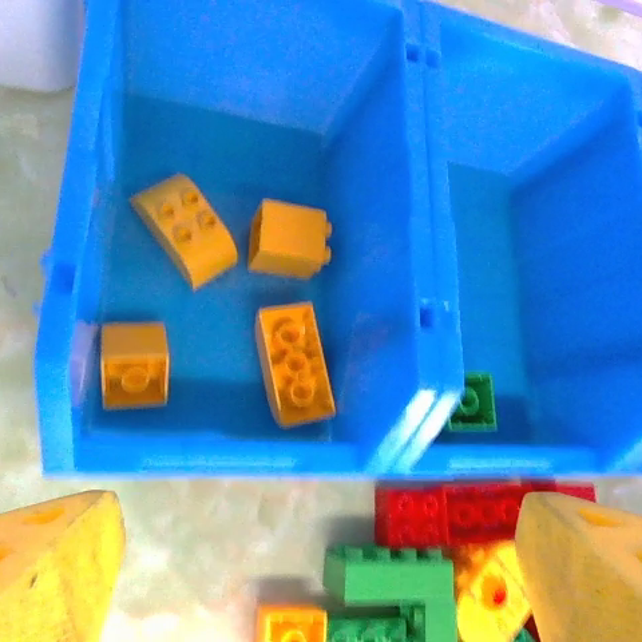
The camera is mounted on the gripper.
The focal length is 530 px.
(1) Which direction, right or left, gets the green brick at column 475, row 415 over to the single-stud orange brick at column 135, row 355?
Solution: left
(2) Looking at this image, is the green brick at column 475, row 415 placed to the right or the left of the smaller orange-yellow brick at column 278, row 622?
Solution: right
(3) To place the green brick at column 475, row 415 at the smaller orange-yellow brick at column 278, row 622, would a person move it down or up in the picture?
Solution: down
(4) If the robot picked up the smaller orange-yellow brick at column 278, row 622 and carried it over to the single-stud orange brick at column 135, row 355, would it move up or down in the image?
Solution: up
